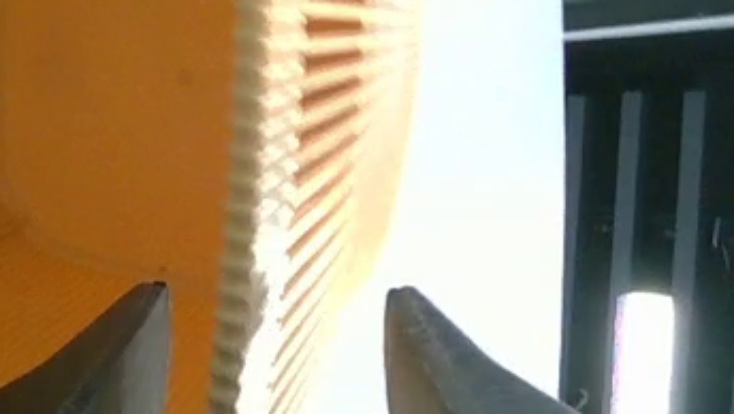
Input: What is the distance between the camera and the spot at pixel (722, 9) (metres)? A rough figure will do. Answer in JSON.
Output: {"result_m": 2.6}
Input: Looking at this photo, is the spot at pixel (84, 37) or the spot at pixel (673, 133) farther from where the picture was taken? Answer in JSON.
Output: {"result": "spot at pixel (673, 133)"}
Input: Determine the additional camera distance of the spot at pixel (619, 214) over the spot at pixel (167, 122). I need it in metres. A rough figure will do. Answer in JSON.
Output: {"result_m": 2.8}
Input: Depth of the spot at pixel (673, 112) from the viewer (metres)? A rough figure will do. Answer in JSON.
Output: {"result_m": 3.0}
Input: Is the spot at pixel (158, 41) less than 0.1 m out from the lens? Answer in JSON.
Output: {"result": false}
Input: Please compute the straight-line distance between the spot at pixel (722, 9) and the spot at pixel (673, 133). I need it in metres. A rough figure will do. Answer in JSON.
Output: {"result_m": 0.5}
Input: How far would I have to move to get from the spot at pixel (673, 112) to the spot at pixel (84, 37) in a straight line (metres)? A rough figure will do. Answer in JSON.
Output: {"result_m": 3.0}
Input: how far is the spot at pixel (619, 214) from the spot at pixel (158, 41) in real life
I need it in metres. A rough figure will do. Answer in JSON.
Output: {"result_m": 3.0}
